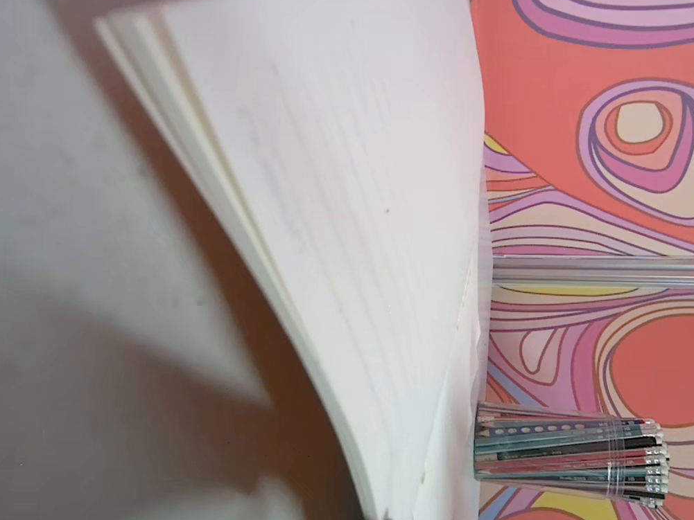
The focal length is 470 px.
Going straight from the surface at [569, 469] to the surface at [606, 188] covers 0.35 m.
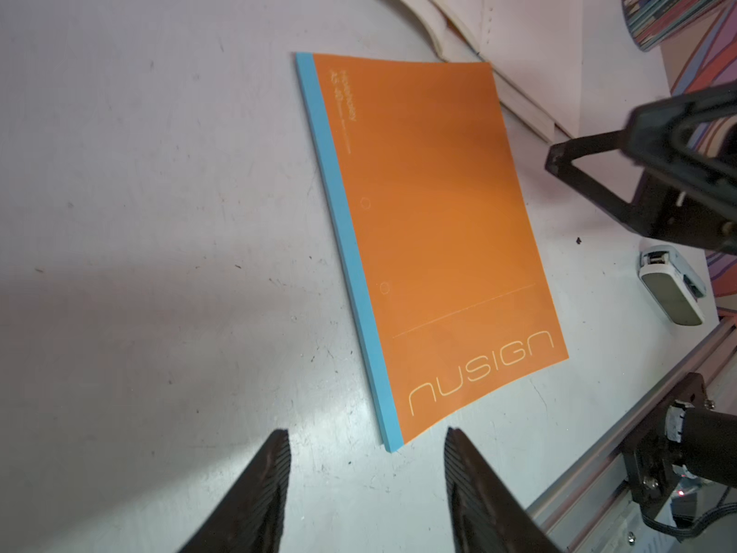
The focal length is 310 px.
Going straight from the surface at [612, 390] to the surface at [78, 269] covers 0.40 m.
